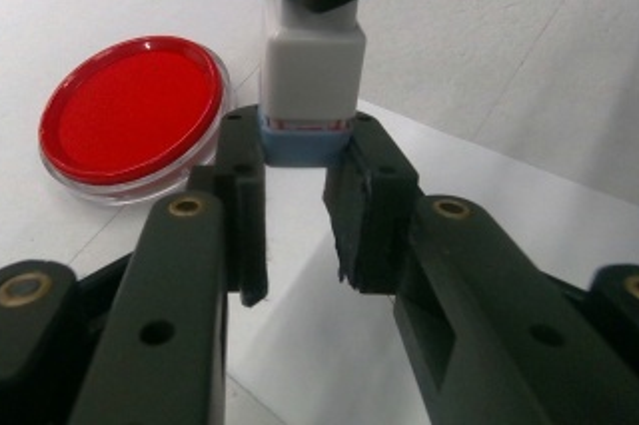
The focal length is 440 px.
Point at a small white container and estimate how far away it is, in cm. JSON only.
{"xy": [312, 60], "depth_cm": 6.9}
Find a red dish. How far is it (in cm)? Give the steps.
Pixel: (132, 116)
Endpoints: (61, 180), (216, 54)
Size in the image = √((216 - 61)² + (180 - 54)²) = 200 px
Physical size ≈ 7.7 cm
Distance from the camera = focal length × physical size / size in the image = 440 × 7.7 / 200 = 16.9 cm
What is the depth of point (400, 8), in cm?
19.1
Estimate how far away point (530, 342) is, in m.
0.05
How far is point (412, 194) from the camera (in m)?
0.08
